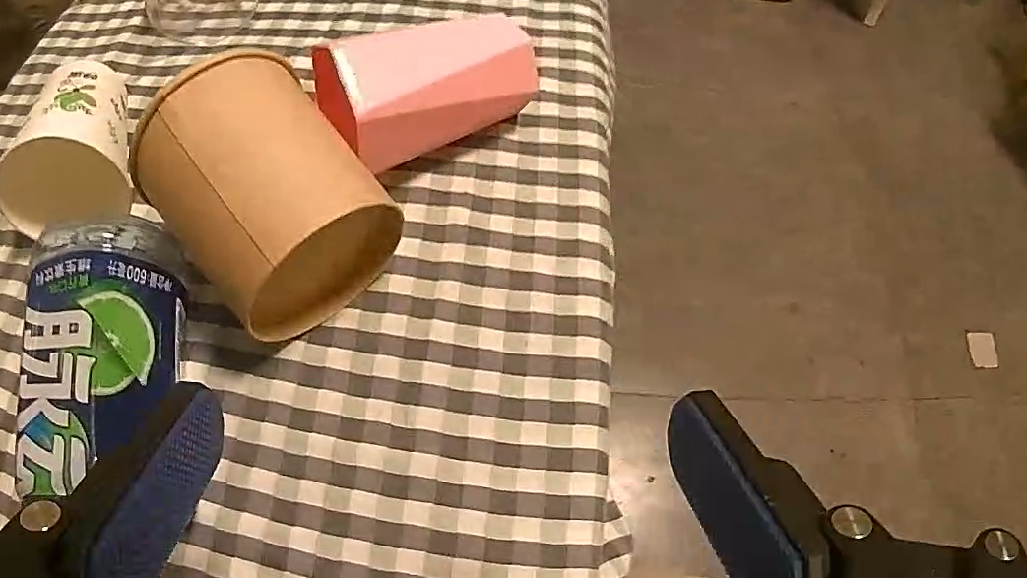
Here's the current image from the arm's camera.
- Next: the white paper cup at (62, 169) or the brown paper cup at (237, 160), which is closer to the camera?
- The brown paper cup
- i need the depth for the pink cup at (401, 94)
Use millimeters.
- About 250 mm
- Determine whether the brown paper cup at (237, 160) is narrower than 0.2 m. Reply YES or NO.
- YES
